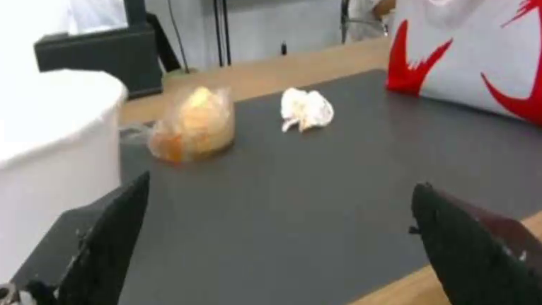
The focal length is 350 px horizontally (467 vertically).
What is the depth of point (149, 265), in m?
0.261
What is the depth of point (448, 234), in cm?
10.2
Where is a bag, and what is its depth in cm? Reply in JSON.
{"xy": [492, 27], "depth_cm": 37.8}
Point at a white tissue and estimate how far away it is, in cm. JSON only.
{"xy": [308, 110], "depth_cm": 44.3}
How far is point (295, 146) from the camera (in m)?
0.406
